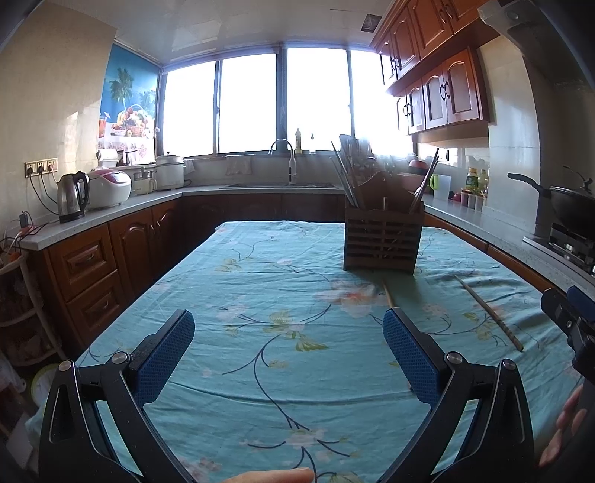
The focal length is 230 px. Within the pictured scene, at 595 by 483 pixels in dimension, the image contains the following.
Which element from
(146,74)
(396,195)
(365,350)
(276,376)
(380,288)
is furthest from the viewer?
(146,74)

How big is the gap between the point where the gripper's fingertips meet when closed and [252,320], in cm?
16.4

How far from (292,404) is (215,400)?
66 millimetres

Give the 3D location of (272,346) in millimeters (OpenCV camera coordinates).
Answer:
(-16, 111, 232)

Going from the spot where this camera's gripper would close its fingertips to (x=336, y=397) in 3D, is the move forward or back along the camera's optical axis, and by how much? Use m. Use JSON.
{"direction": "forward", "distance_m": 0.034}

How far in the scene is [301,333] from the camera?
253mm

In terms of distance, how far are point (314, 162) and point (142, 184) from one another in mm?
1415

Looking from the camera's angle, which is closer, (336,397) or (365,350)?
(336,397)

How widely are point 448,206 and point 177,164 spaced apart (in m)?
1.952

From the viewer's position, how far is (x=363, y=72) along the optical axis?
1.706m

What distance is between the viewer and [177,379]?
0.174 m

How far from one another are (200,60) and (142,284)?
2.273 m

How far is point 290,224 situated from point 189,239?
111.2 centimetres

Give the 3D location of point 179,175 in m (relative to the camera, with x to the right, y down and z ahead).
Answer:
(-0.914, -0.586, 1.757)

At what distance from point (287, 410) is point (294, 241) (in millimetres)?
443

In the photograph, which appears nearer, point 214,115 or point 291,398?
point 291,398

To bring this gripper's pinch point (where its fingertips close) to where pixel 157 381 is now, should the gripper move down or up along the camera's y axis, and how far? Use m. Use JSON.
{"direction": "down", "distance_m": 0.017}

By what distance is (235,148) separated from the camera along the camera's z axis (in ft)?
6.744

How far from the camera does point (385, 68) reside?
1421mm

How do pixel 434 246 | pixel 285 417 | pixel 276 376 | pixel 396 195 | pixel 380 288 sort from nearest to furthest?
pixel 285 417
pixel 276 376
pixel 380 288
pixel 396 195
pixel 434 246

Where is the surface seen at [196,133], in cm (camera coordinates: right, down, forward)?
(-91.5, -112.5, 201.3)

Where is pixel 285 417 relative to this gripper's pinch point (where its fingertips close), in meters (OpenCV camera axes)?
(-0.001, 0.105, 0.016)

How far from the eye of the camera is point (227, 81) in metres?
1.845

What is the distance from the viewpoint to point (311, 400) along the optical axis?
163 millimetres

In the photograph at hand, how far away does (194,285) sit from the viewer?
0.353 metres

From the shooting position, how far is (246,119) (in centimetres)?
196.3
